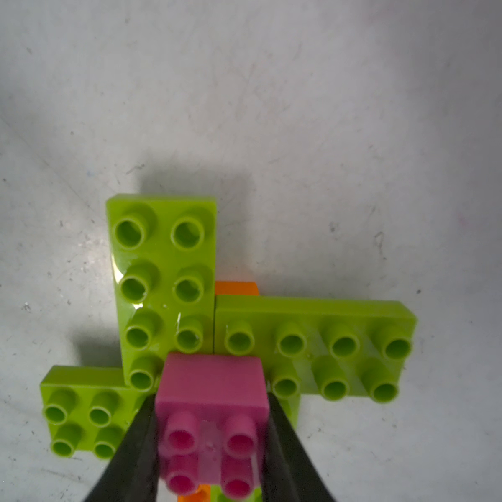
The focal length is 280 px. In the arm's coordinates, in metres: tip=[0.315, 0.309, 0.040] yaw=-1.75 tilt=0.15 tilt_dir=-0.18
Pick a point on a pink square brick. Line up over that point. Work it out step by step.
Pink square brick: at (213, 391)
Spot straight below the gripper: (215, 412)
Offset right in the image: about 0.000 m
Offset up in the image: about 0.018 m
Image right, in the arm's axes = (cos(yaw), sin(yaw)) = (cos(-1.75), sin(-1.75)) = (-0.178, -0.984)
Image up, in the arm's axes = (-sin(yaw), cos(yaw)) = (0.984, -0.178)
Move = offset right * image right + offset up * image up = 0.000 * (-0.178, -0.984) + 0.018 * (0.984, -0.178) = (0.018, -0.003) m
Target = tip + move = (0.315, 0.309) + (0.018, -0.003) = (0.333, 0.306) m
Length of the move = sqrt(0.018^2 + (-0.003)^2) = 0.018 m
Lined up already (within 0.02 m)? 0.018 < 0.02, so yes
